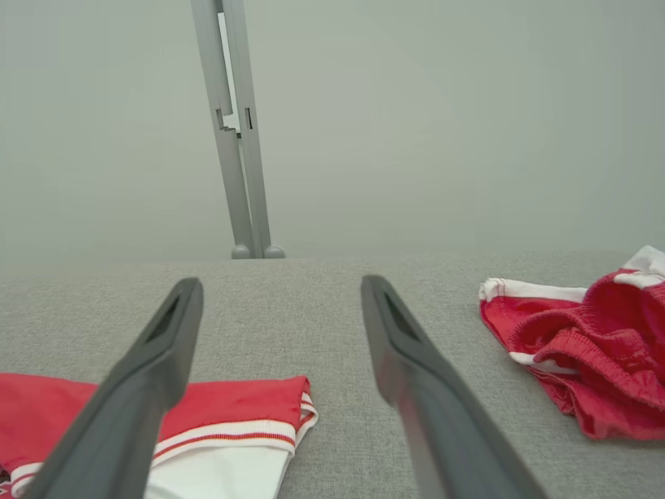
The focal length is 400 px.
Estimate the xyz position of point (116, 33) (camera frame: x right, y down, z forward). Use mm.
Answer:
(-354, -361, 618)

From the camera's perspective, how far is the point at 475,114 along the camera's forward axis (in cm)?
66.6

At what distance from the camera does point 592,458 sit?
0.244m

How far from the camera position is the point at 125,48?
628 millimetres

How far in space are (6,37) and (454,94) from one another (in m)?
0.761

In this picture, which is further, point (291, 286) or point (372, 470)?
point (291, 286)

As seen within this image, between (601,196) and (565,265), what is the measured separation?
348 mm

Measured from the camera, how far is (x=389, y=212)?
29.31 inches

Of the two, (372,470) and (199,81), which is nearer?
(372,470)

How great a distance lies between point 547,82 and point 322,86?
1.083 feet

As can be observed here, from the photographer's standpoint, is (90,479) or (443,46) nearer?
(90,479)

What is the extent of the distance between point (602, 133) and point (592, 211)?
0.130 meters

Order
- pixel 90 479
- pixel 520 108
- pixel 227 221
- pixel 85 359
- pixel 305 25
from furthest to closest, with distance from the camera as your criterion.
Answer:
pixel 227 221
pixel 520 108
pixel 305 25
pixel 85 359
pixel 90 479

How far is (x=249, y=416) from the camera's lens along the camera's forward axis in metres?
0.237

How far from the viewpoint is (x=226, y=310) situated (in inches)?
14.62

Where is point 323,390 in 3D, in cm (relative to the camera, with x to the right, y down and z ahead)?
(-0.7, 9.9, 28.2)

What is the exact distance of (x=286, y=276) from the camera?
0.432 metres

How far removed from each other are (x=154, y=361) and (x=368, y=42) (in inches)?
25.32

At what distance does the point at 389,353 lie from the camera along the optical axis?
8.6 centimetres

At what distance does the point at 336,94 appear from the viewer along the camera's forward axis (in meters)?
0.653

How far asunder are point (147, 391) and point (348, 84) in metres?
0.645

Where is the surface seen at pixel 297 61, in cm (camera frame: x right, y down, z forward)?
(-5.5, -29.5, 63.3)

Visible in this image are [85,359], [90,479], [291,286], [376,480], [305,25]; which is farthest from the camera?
[305,25]
